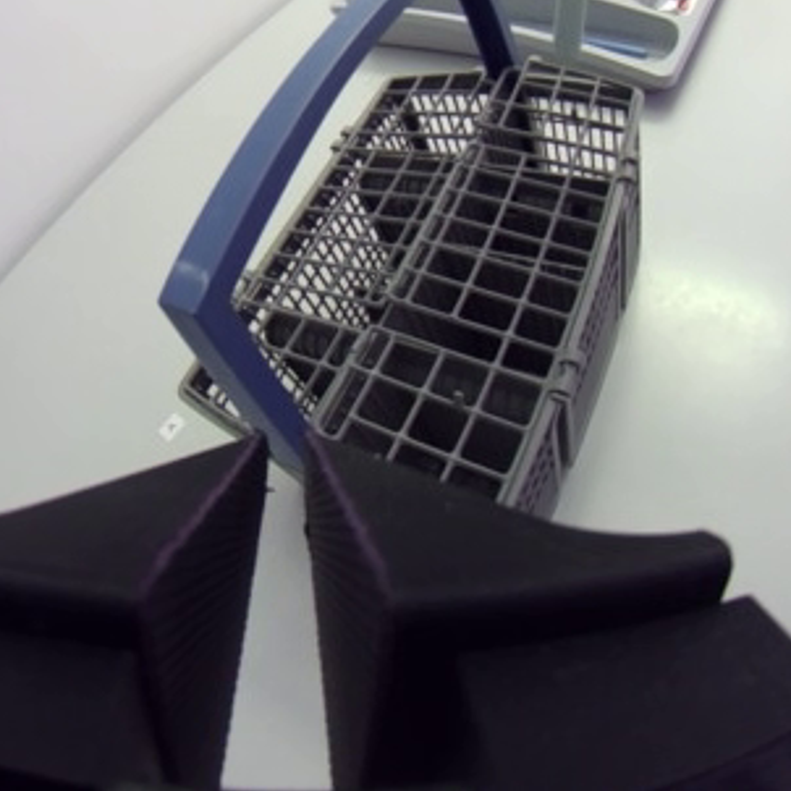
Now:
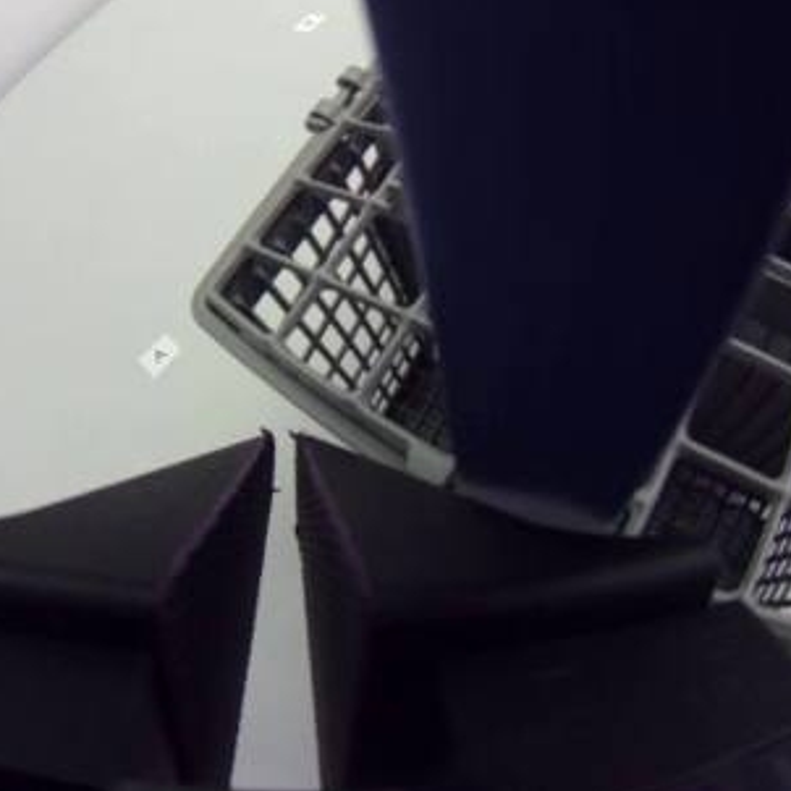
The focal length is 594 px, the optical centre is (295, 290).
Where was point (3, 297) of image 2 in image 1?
[58, 394]
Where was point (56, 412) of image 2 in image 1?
[103, 468]
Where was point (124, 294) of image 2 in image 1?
[145, 388]
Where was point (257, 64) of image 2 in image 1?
hidden
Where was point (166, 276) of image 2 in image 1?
[173, 374]
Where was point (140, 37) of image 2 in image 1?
[144, 193]
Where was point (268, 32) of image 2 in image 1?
hidden
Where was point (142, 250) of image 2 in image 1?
[156, 358]
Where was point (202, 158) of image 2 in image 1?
hidden
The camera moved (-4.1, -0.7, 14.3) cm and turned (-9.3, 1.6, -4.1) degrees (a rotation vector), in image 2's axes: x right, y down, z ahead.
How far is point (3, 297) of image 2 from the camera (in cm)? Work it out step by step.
Same point in image 1: (58, 394)
Lens distortion: too large to triangulate
Estimated depth ≈ 33.5 cm
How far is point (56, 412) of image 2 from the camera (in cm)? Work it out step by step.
Same point in image 1: (103, 468)
Lens distortion: too large to triangulate
Estimated depth ≈ 27.4 cm
